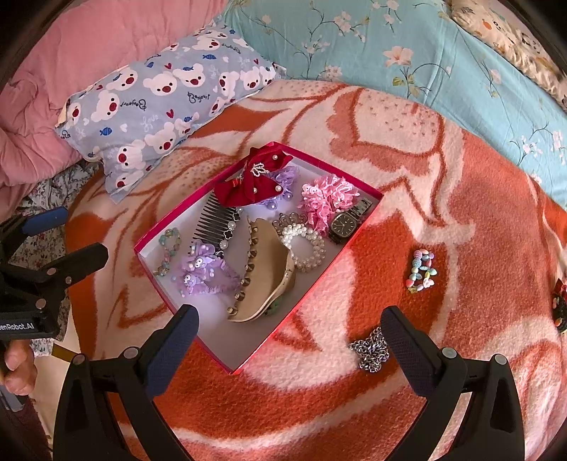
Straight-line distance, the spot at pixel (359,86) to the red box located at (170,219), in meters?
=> 0.477 m
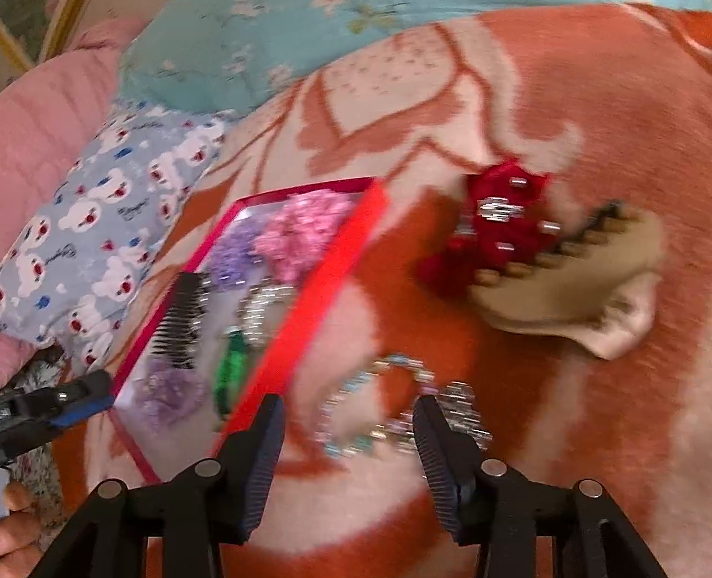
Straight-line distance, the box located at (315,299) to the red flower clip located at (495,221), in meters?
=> 0.125 m
